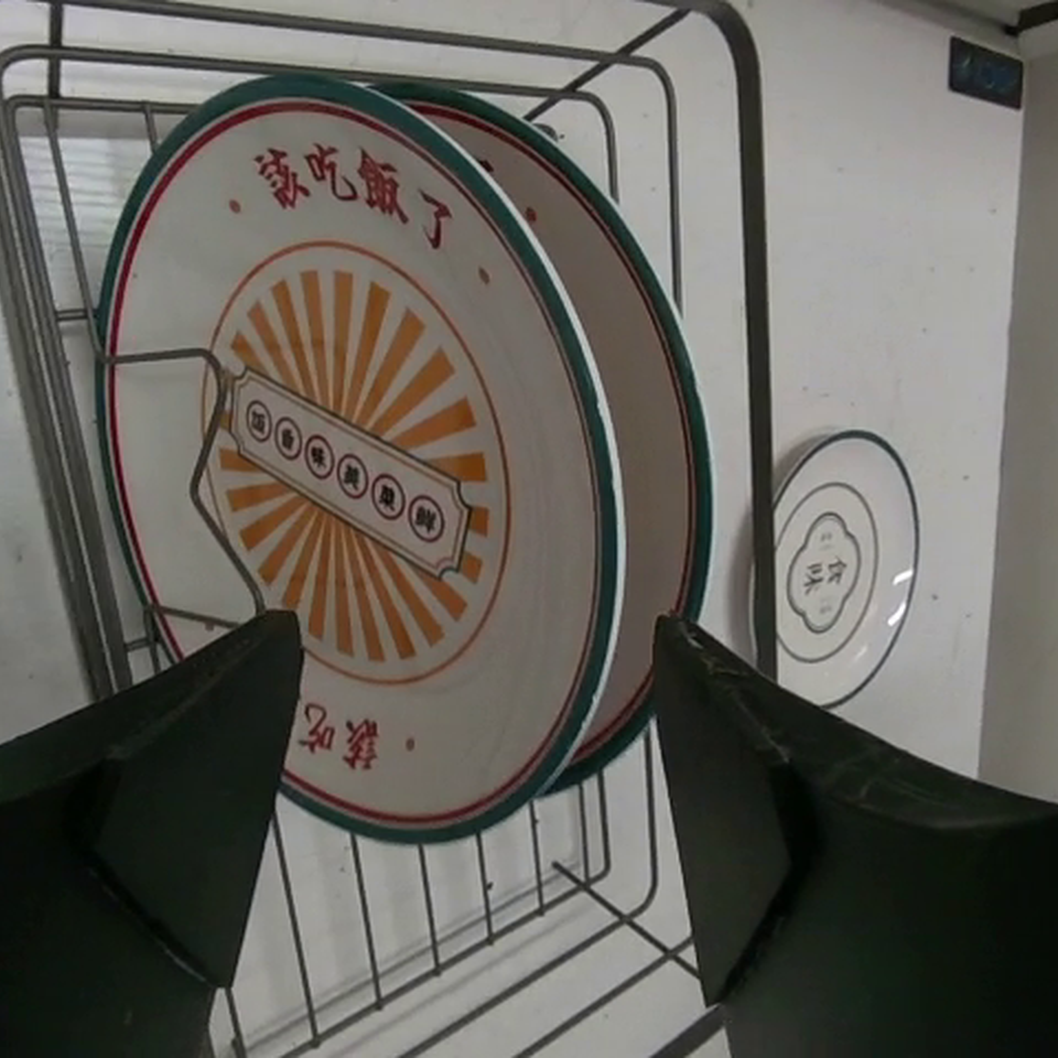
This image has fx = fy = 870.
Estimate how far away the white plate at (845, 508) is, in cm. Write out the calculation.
Real span ~ 18.6 cm
Edge pixels: (847, 433), (847, 699)
Apparent span = 699 - 433 = 266 px
Depth = focal length * real span / apparent span = 870 * 18.6 / 266 = 60.8 cm
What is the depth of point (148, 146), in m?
0.292
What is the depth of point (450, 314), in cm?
19.6
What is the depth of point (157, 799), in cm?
9.1
